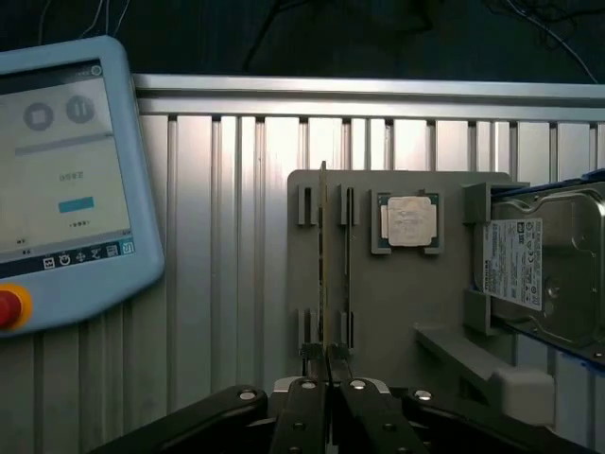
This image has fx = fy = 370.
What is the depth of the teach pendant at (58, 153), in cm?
30.2
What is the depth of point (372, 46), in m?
1.176
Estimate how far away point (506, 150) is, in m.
0.349
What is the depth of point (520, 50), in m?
1.203
